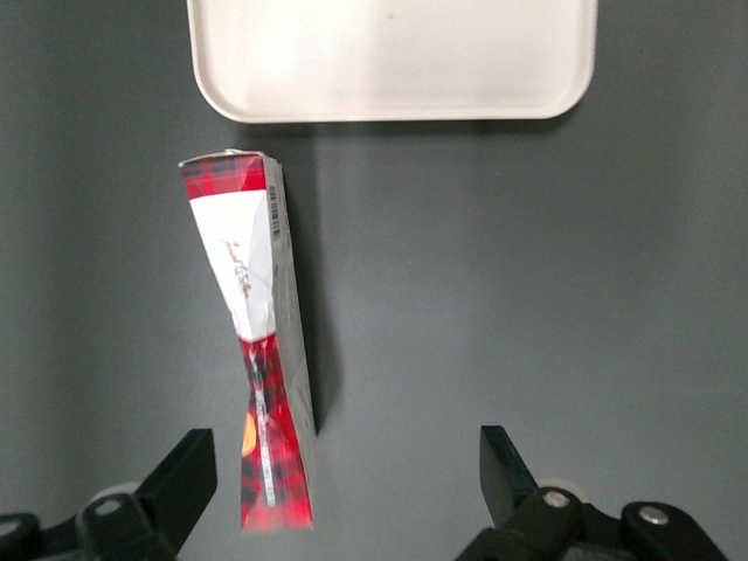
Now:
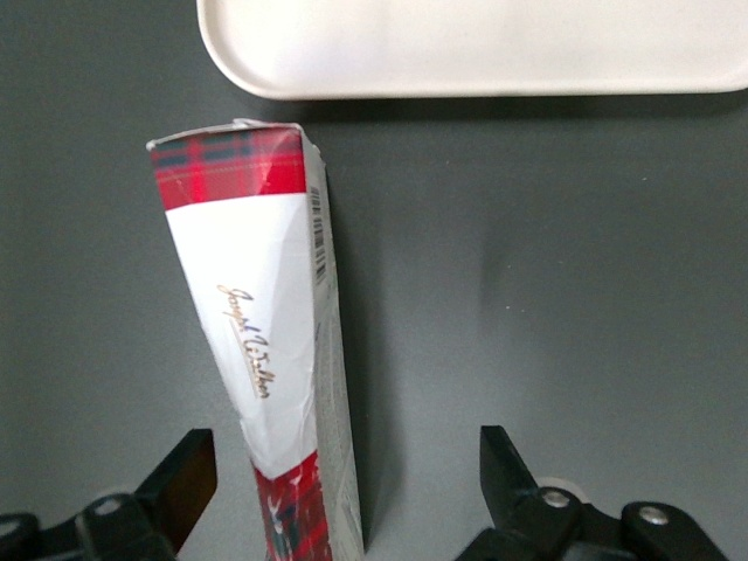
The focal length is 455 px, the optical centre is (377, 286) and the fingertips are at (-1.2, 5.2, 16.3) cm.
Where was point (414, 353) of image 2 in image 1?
[346, 293]
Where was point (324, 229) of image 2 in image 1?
[278, 209]
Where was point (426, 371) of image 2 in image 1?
[356, 305]
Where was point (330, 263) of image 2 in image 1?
[283, 230]
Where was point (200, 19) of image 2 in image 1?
[194, 69]
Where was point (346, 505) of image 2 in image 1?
[300, 390]
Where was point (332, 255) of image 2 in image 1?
[286, 225]
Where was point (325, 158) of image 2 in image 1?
[281, 162]
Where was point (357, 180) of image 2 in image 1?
[304, 176]
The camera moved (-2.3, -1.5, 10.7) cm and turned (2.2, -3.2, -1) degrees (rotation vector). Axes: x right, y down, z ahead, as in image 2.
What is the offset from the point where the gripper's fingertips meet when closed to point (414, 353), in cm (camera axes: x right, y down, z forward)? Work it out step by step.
Match in image 1: (346, 293)
Lens distortion: small
Without the rotation = (346, 293) rotated by (-2.2, 3.2, 1) degrees = (371, 310)
Shift in x = 371 − 414 = -43 px
Pixels from centre = 371 − 377 = -6 px
Depth = (focal length × move right − pixels from centre × move ahead) / shift = (455 × (-2.3) − (-6) × 10.7) / (-43) = (-1046.5 − (-64.2)) / (-43) = -982.3 / (-43) = 22.8 cm
Right of the camera = (x − centre x) × depth / focal length = (414 − 377) × 22.8 / 455 = 1.9 cm
Down from the camera = (y − centre y) × depth / focal length = (353 − 286) × 22.8 / 455 = 3.4 cm
Offset = (right, down, depth) − fingertips = (1.9, 3.4, 22.8) − (-1.2, 5.2, 16.3) = (3.1, -1.8, 6.5) cm
Between the fingers? no
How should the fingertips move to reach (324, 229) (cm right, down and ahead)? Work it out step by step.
Match in image 1: (278, 209)
Lens distortion: small, but the parallax is too slight for a reliable depth
Estimated depth ≈ 16.2 cm
Right of the camera = (x − centre x) × depth / focal length = (324 − 377) × 16.2 / 455 = -1.9 cm
Down from the camera = (y − centre y) × depth / focal length = (229 − 286) × 16.2 / 455 = -2.0 cm
Offset = (right, down, depth) − fingertips = (-1.9, -2.0, 16.2) − (-1.2, 5.2, 16.3) = (-0.7, -7.2, -0.1) cm
Between the fingers? no
